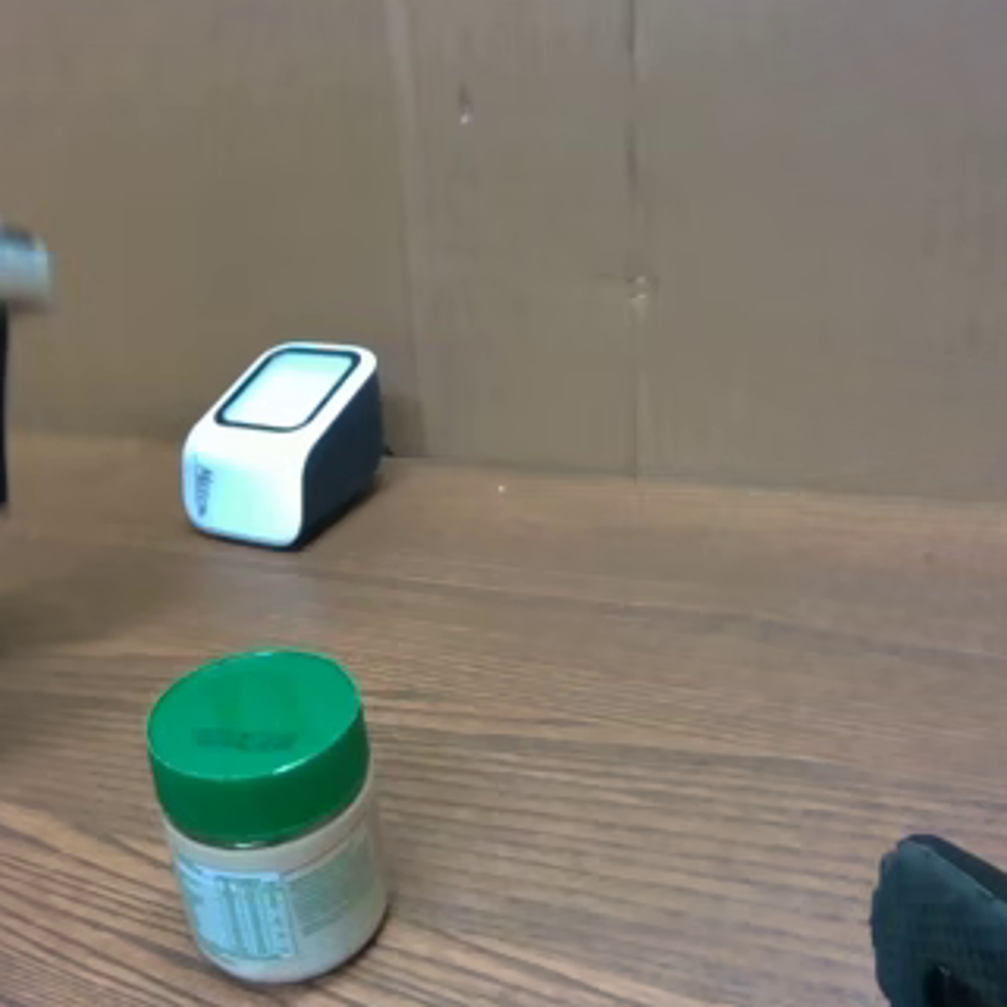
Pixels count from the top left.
the green-lidded jar @ <255, 723> measured length (cm) = 10.0
width across the green-lidded jar @ <255, 723> (cm) = 6.2
